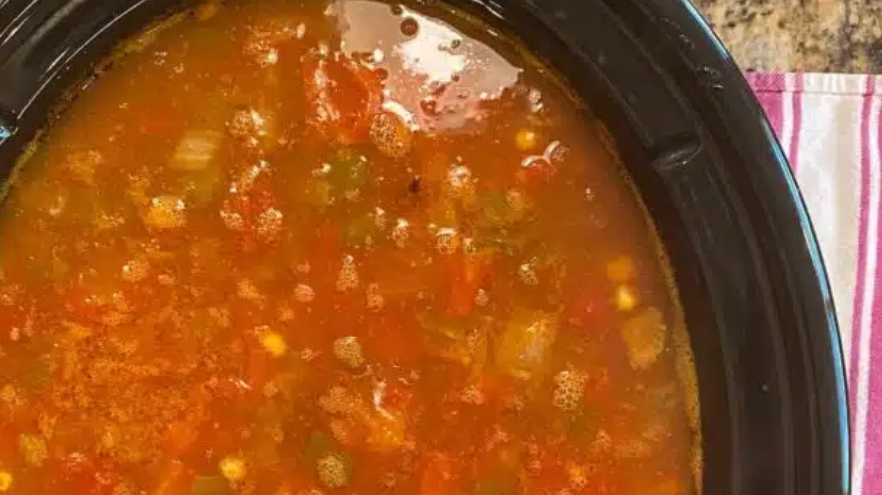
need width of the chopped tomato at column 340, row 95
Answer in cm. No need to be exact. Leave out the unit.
2
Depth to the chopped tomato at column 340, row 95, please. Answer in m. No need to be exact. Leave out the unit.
0.43
